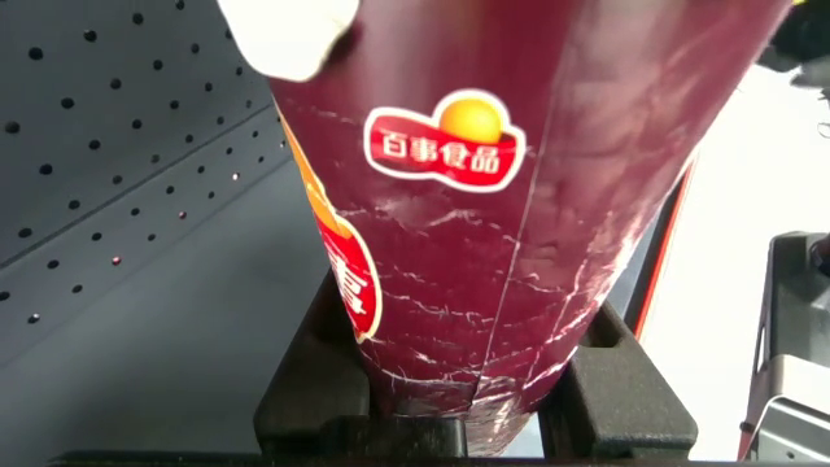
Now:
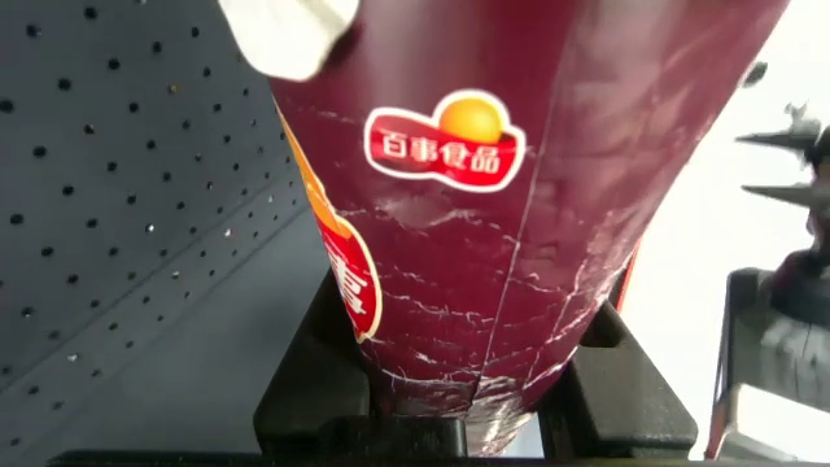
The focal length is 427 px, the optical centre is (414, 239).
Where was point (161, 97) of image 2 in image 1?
out of view
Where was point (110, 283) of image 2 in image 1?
[93, 182]
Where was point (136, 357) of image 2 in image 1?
[125, 276]
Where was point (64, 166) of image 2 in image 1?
[30, 19]
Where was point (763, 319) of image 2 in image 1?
[809, 287]
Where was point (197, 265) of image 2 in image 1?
[194, 181]
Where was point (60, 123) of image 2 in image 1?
out of view
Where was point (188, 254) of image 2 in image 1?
[184, 166]
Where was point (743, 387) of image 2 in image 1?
[787, 357]
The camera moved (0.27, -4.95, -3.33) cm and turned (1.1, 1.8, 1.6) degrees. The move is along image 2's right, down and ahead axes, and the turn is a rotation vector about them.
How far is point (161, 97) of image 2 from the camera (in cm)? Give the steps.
Match in image 1: out of view, so can't triangulate
Depth ≈ 23.9 cm
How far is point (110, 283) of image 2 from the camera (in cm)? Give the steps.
Match in image 1: (93, 182)
Lens distortion: small
With the camera's turn undone = (93, 182) rotated by (-1.1, -1.8, -1.6) degrees = (71, 198)
Parallax in y = 198 − 283 = -85 px
Pixels from centre = 198 − 239 = -41 px
Depth = (focal length × move down − pixels from centre × move ahead) ÷ parallax = (427 × (-4.95) − (-41) × (-3.33)) ÷ (-85) = (-2113.65 − 136.53) ÷ (-85) = -2250.18 ÷ (-85) = 26.5 cm
